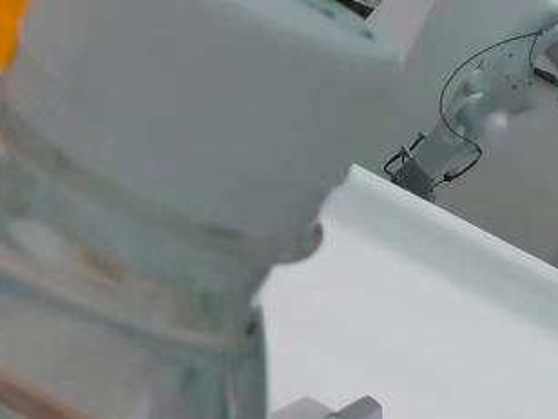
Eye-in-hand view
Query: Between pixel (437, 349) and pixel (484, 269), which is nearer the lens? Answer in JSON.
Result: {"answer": "pixel (437, 349)"}
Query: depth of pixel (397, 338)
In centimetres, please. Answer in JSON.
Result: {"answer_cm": 53.4}
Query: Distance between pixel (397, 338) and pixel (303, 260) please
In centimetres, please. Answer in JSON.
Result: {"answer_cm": 5.9}
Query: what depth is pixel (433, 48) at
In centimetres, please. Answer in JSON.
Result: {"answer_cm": 246.1}
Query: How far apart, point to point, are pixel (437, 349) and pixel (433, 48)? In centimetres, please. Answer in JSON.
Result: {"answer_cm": 198.1}
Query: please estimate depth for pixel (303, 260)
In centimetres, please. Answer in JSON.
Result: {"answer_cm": 55.0}
